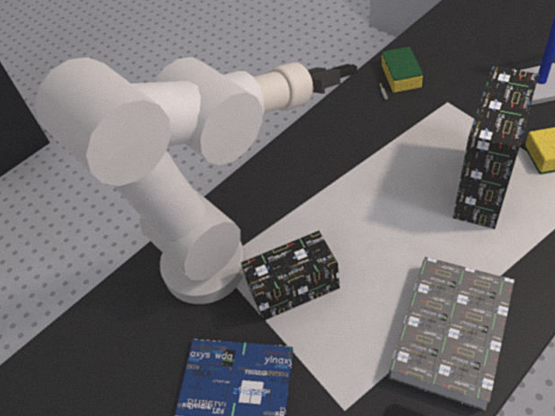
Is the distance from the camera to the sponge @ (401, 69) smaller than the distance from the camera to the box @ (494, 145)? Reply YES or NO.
NO

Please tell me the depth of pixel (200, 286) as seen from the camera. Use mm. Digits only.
918

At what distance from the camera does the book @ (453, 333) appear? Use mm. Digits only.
821

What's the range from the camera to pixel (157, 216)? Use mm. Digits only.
777

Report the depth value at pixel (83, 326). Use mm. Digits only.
941

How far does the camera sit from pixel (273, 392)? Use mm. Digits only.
825

